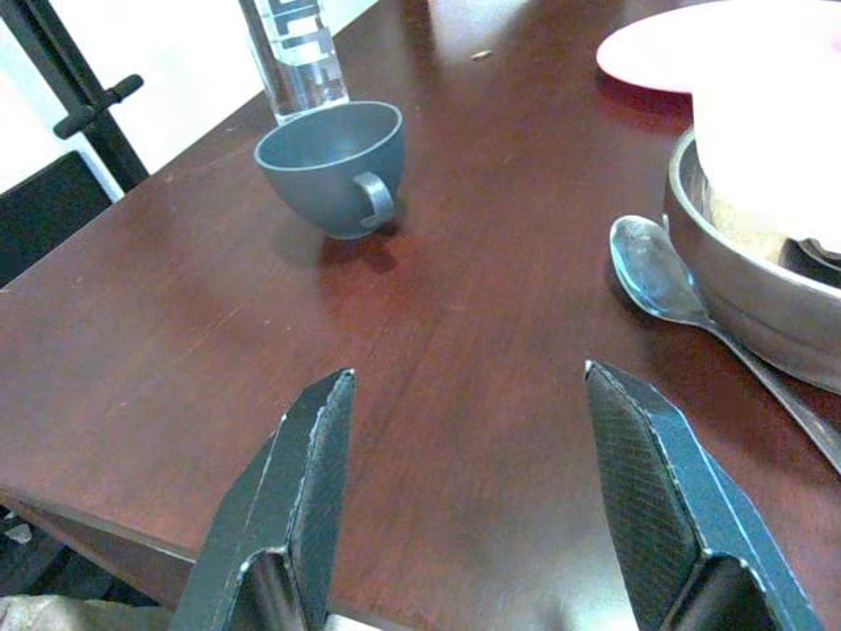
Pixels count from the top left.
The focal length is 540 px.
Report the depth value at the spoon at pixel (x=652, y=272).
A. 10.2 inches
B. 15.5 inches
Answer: A.
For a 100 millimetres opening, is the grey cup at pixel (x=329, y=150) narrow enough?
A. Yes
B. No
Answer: A.
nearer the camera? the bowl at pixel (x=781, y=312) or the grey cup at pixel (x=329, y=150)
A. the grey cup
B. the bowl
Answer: B.
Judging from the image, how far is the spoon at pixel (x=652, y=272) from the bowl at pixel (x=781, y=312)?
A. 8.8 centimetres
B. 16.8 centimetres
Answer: A.
